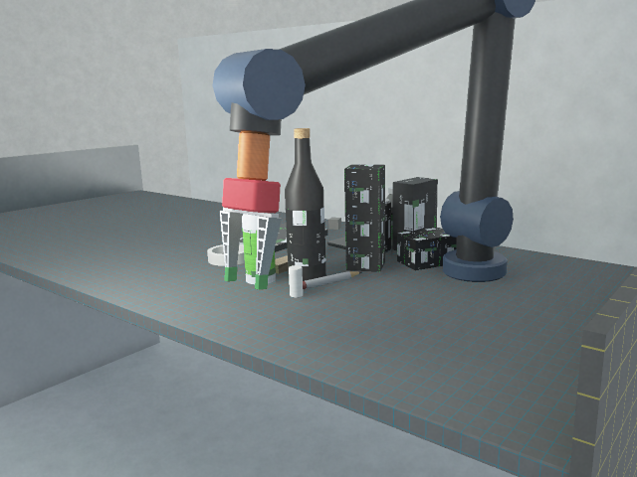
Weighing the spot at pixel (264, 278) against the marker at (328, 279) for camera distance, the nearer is the spot at pixel (264, 278).
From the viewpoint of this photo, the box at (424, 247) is 47 inches away.
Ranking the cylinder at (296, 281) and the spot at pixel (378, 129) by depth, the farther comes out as the spot at pixel (378, 129).
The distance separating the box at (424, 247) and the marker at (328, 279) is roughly 9 inches.
